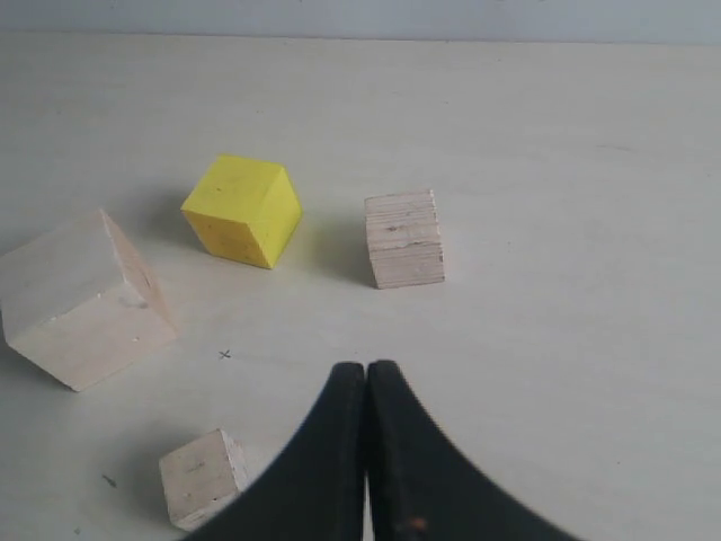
### How wide is the small cube @ [401, 220], for grasping purposes?
Options: 5.0 cm | 8.5 cm | 14.5 cm
5.0 cm

### For this image, determine the depth of the small cube @ [401, 220].
Options: 71.7 cm | 20.8 cm | 38.6 cm | 11.2 cm
38.6 cm

